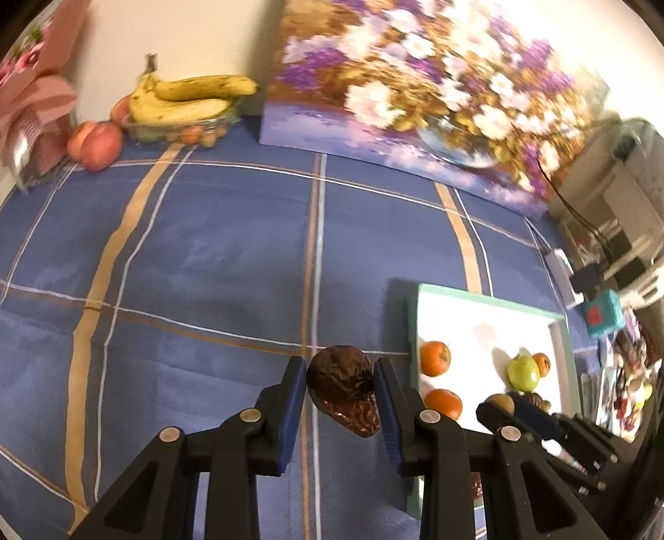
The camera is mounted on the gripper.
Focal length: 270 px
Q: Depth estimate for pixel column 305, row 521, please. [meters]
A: Roughly 0.149m
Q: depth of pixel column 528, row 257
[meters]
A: Roughly 0.399m
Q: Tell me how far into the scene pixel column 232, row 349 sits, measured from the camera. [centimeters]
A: Roughly 21.7cm
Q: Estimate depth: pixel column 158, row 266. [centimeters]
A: Roughly 23.7cm
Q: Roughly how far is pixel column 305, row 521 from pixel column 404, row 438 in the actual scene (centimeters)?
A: Roughly 18.4cm
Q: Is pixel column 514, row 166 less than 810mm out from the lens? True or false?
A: True
